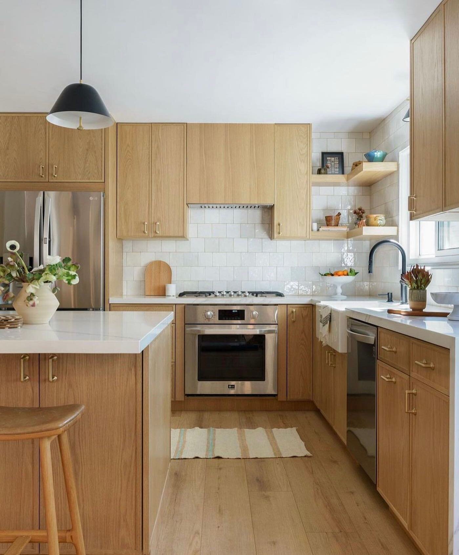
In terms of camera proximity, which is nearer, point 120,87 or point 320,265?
point 120,87

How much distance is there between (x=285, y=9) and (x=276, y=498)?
258 cm

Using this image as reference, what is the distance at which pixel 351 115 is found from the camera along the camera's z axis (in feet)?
12.5

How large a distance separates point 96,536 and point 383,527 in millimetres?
1274

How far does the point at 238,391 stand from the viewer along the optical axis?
3.72 meters

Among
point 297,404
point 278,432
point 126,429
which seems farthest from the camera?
point 297,404

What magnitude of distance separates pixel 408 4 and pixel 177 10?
3.97 feet

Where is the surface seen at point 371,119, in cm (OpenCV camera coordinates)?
(128, -142, 389)

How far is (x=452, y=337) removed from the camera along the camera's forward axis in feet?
4.76

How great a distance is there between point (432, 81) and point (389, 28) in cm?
51

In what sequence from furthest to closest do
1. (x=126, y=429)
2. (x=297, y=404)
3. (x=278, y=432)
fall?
(x=297, y=404) > (x=278, y=432) > (x=126, y=429)

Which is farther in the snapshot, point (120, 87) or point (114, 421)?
point (120, 87)

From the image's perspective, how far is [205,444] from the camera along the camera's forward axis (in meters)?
2.99

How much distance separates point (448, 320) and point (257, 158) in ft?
8.04

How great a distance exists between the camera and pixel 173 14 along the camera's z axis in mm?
2352

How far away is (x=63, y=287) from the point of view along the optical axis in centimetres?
369

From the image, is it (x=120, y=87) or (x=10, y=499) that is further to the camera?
(x=120, y=87)

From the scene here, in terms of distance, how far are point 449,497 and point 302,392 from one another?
7.58 feet

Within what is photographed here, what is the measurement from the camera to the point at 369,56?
9.14 ft

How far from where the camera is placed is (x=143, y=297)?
3.94m

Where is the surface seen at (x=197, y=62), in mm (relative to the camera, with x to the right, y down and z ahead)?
(-211, -1430, 2873)

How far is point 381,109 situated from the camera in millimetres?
3662

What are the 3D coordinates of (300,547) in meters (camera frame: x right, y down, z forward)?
(0.30, 1.15, 1.84)
